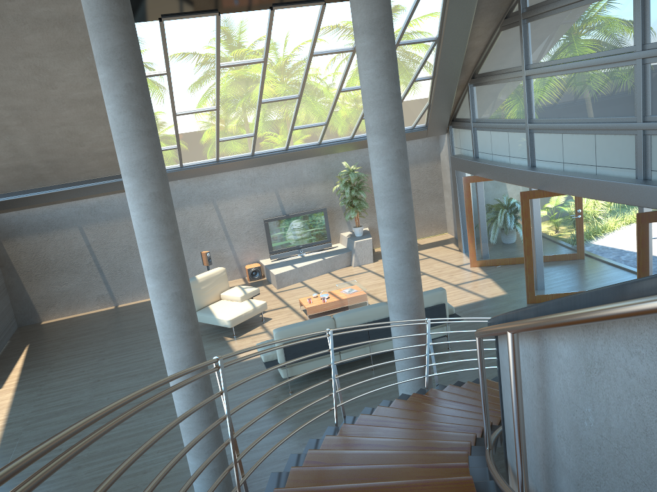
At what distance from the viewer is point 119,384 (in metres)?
9.08

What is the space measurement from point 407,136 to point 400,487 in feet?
37.8

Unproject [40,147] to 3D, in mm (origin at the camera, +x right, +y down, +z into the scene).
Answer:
(-5005, -1720, 9874)

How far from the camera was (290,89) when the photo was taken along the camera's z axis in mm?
10185

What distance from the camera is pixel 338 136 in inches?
497

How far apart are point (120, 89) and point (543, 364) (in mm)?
4039

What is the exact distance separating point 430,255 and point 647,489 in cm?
1229

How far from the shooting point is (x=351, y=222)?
47.9 ft

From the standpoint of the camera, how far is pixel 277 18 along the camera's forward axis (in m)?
8.20

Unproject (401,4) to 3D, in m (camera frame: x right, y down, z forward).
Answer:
(1.12, -3.69, 8.68)

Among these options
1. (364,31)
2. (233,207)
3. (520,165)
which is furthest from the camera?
(233,207)

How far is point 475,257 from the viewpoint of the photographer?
12201mm

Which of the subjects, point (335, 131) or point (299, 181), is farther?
point (299, 181)

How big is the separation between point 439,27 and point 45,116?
21.6ft

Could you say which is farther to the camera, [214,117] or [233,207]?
[233,207]

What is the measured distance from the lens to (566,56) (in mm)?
8463

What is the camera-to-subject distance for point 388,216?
5.66m

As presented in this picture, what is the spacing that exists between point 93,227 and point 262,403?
23.5ft

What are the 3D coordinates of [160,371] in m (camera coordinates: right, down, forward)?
(-2.76, 2.06, 9.31)

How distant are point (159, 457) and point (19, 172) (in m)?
6.49

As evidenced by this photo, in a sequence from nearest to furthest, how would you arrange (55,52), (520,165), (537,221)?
1. (55,52)
2. (537,221)
3. (520,165)

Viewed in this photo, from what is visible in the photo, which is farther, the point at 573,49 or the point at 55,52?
the point at 573,49

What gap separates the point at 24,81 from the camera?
26.6 ft
